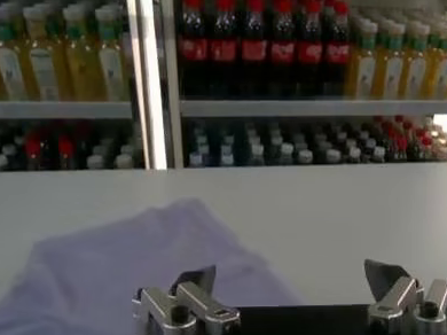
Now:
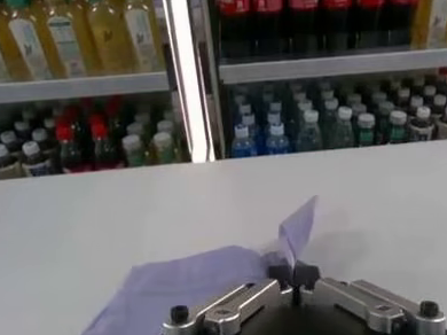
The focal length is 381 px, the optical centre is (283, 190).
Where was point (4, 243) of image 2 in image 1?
out of view
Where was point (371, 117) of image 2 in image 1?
[310, 153]
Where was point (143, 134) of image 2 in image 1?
[107, 155]
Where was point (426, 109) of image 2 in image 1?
[357, 150]
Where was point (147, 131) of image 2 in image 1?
[110, 152]
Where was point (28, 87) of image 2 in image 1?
[3, 106]
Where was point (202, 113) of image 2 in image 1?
[160, 138]
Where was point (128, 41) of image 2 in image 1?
[100, 75]
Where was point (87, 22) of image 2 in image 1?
[65, 56]
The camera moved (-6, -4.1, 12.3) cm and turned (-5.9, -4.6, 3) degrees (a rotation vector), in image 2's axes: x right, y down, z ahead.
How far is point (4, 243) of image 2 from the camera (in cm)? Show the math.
In image 1: out of view, so can't triangulate
Depth by eye ~ 25.3 cm
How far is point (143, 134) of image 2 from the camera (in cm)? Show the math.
In image 1: (107, 155)
Lens distortion: small
Without the rotation = (107, 155) rotated by (5.9, 4.6, -3) degrees = (138, 125)
Shift in y = 125 - 134 = -9 px, too small to triangulate
Depth by eye ~ 91.4 cm
